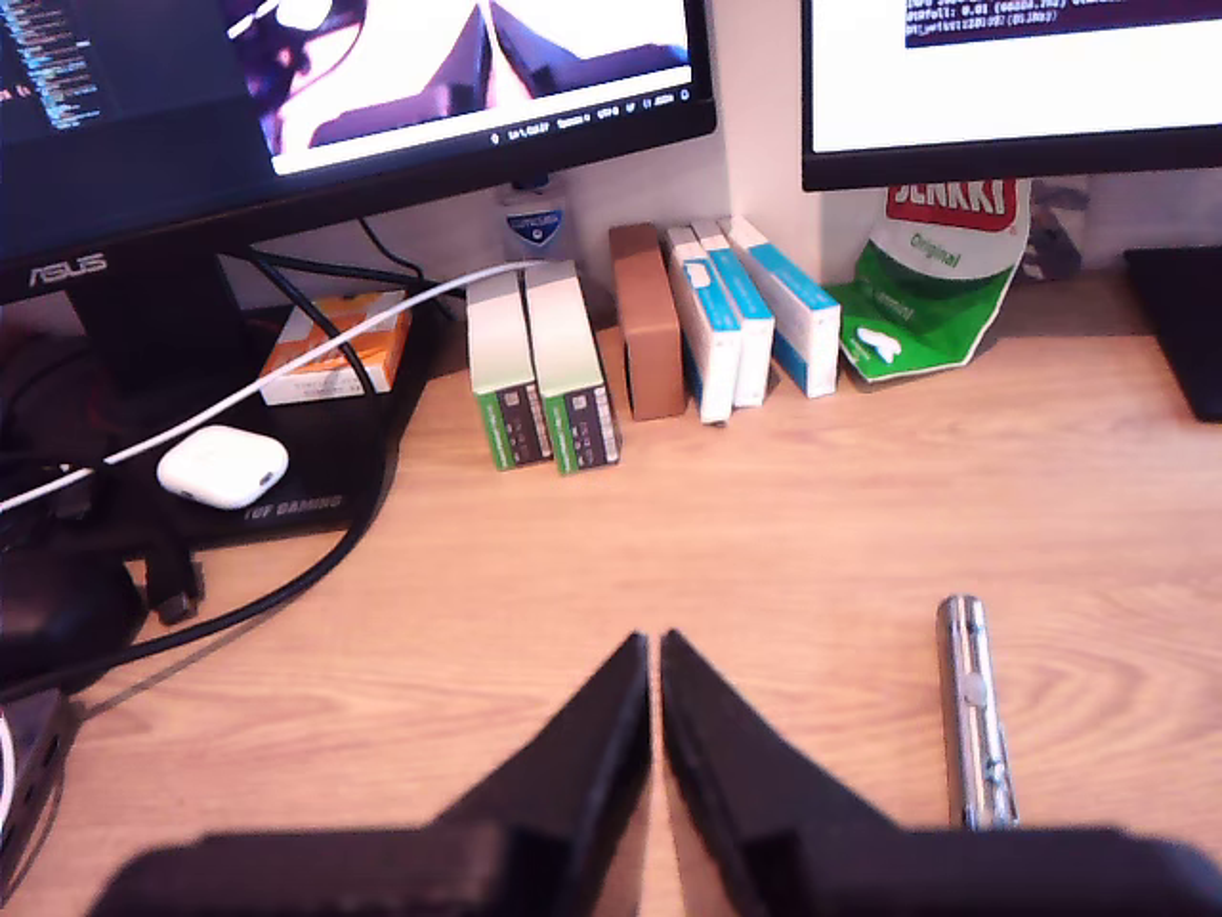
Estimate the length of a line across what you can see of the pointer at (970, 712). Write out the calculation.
Actual size ≈ 1.7 cm
Opposite edges: (944, 717), (996, 708)
Size in pixels = √((996 − 944)² + (717 − 708)²) = 53 px
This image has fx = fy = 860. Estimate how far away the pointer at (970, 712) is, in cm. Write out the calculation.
Distance from the camera = focal length × actual size ÷ size in pixels = 860 × 1.7 ÷ 53 = 27.6 cm
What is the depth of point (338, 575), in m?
0.40
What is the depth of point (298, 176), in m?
0.41
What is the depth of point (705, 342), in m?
0.45
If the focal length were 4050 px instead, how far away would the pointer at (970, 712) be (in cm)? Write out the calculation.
Distance from the camera = focal length × actual size ÷ size in pixels = 4050 × 1.7 ÷ 53 = 129.9 cm
